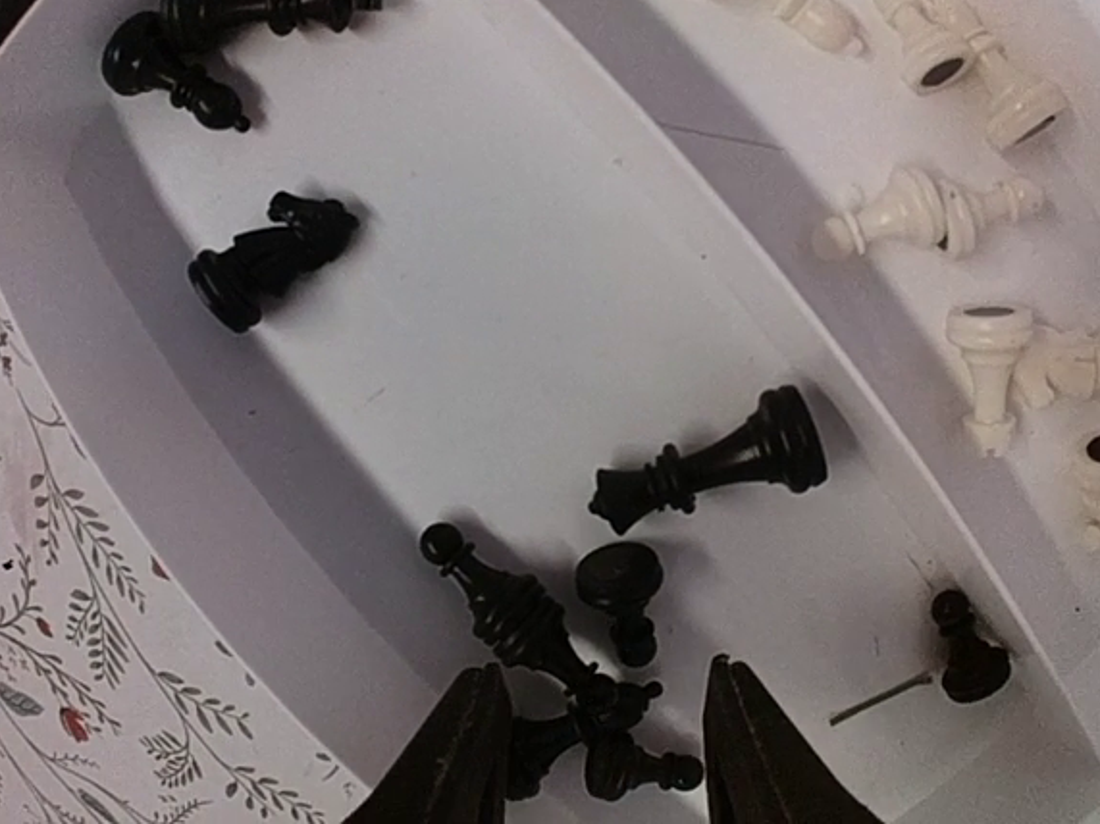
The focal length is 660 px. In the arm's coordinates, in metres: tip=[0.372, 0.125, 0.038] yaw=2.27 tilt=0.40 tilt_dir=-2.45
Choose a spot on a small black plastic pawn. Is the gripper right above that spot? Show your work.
Small black plastic pawn: pixel (139, 64)
Where the gripper would land: (602, 627)
Error right in the image ≈ -0.091 m
Error up in the image ≈ 0.114 m
Image right, in the arm's axes = (cos(yaw), sin(yaw)) = (cos(2.27), sin(2.27)) = (-0.644, 0.765)
Image up, in the arm's axes = (-sin(yaw), cos(yaw)) = (-0.765, -0.644)
Move = error right · image right + error up · image up = -0.091 · (-0.644, 0.765) + 0.114 · (-0.765, -0.644) = (-0.029, -0.143) m
Target = tip + move = (0.372, 0.125) + (-0.029, -0.143) = (0.343, -0.018) m
Distance to move = √((-0.029)² + (-0.143)²) = 0.146 m
Lined up (within 0.02 m)? 0.146 ≥ 0.02, so no
